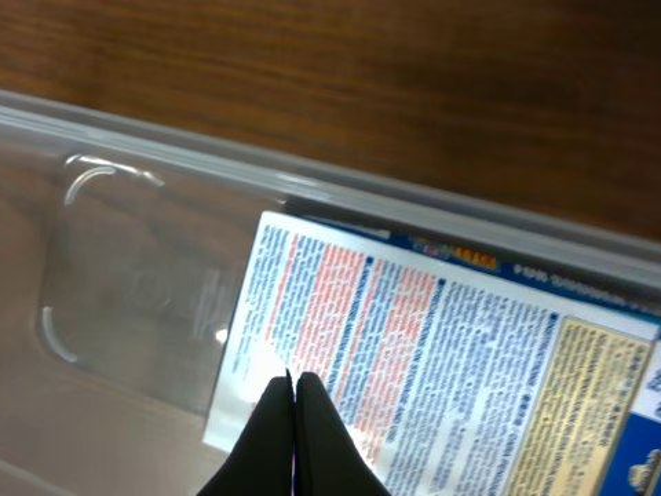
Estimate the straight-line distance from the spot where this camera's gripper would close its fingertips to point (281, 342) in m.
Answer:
0.083

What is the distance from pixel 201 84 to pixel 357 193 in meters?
0.089

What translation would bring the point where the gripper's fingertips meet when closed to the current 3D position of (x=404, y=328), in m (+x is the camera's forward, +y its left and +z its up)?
(0.073, -0.035, 0.005)

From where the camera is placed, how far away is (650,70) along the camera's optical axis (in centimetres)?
18.2

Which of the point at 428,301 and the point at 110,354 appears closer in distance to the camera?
the point at 428,301

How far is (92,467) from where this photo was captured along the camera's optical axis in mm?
222

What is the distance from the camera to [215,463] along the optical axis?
213 millimetres

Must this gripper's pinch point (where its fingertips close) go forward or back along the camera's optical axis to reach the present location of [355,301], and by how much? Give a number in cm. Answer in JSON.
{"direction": "forward", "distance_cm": 7.5}

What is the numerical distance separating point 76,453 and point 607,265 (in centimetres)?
26.6

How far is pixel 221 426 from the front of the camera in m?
0.187

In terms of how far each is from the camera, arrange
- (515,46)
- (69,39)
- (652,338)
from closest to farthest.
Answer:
(652,338) → (515,46) → (69,39)

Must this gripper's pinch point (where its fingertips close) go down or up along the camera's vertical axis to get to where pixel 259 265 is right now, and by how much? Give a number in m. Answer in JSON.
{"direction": "up", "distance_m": 0.028}

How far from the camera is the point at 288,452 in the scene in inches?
2.67

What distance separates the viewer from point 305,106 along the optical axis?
0.198 metres

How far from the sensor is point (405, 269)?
6.54 inches

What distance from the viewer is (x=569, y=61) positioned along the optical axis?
185 mm

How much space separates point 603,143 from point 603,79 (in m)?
0.025

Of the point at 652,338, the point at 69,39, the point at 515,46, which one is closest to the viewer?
the point at 652,338

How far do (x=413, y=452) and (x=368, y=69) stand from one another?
156 mm

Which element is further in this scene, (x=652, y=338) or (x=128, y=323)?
(x=128, y=323)

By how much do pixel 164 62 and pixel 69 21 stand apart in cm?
5.7

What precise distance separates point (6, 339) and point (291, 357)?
6.49 inches

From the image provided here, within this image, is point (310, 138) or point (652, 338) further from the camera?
point (310, 138)

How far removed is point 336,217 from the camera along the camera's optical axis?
0.199 m

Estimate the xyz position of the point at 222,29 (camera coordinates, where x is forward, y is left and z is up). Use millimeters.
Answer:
(201, 50, 100)

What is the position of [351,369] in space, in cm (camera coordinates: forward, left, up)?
(17.2, -0.8, -4.7)

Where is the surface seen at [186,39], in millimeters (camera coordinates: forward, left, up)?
(203, 68, 98)
